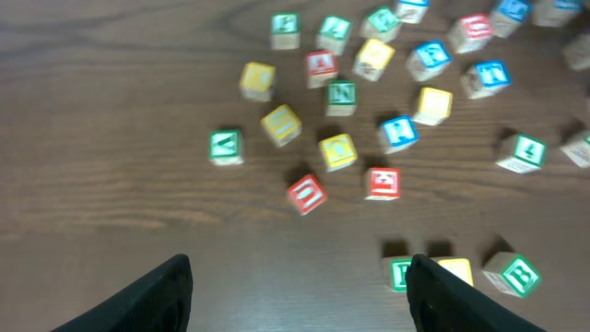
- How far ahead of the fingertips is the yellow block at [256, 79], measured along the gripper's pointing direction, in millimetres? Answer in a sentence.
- The approach depth from the fingertips to the yellow block at [256, 79] is about 270 millimetres.
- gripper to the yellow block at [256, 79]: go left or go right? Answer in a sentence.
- Relative to my fingers, the yellow block at [256, 79] is on my left.
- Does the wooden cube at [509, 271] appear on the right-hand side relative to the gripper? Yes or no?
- yes
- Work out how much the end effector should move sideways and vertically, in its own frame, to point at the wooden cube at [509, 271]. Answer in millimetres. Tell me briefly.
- You'd move 205 millimetres to the right and 145 millimetres down.
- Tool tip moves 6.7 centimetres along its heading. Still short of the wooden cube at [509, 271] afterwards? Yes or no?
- yes
